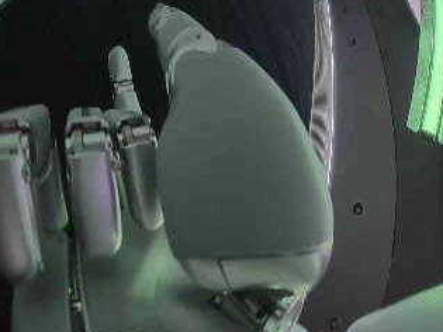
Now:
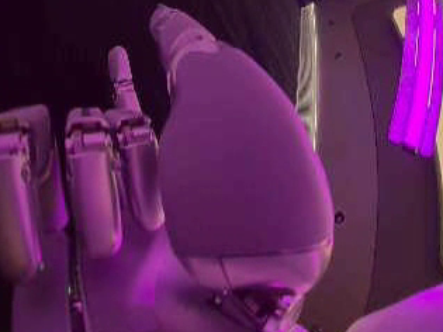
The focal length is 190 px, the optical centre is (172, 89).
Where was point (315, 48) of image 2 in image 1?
[330, 36]
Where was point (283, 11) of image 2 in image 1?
[296, 0]
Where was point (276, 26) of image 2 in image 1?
[290, 15]
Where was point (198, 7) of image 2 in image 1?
[213, 1]
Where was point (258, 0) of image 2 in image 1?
out of view
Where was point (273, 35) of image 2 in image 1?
[287, 25]
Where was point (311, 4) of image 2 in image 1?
out of view
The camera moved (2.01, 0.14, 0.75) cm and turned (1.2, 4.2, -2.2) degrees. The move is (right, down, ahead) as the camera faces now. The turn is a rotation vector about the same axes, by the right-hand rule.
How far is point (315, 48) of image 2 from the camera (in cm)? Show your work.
In image 1: (330, 36)
Lens distortion: too large to triangulate
Depth ~ 175.9 cm
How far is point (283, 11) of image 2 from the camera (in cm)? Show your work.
In image 1: (296, 0)
Lens distortion: too large to triangulate
Depth ~ 171.2 cm
